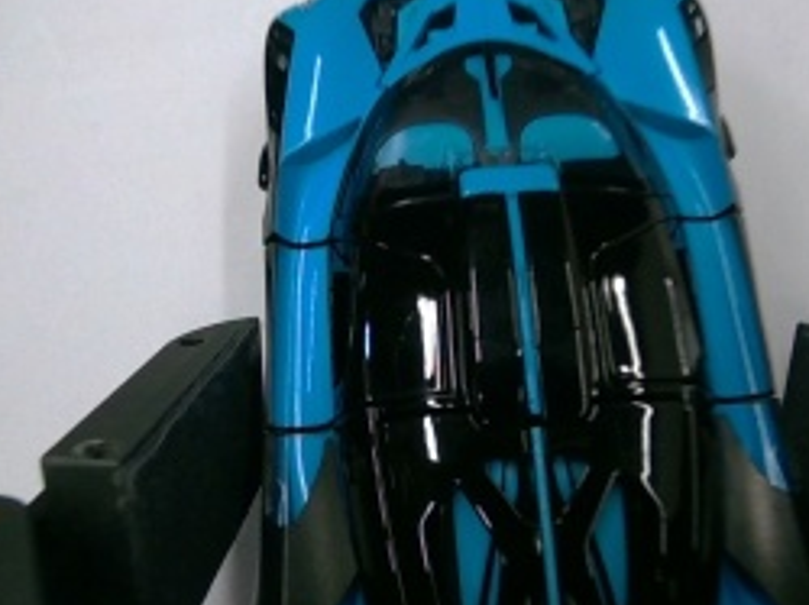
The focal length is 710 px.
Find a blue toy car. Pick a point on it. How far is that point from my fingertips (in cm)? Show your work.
Where the fingertips would meet: pixel (508, 348), depth ≈ 11.2 cm
Blue toy car: pixel (535, 538), depth ≈ 6.6 cm
Forward = object depth - fingertip depth = 6.6 - 11.2 = -4.6 cm
Right of the fingertips ≈ -0.1 cm
Down from the fingertips ≈ 1.5 cm
Straight-line distance = √(forward² + right² + down²) = √((-4.6)² + (-0.1)² + 1.5²) = 4.8 cm
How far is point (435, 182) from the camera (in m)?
0.080
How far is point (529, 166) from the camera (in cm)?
8.0
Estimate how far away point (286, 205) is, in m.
0.084
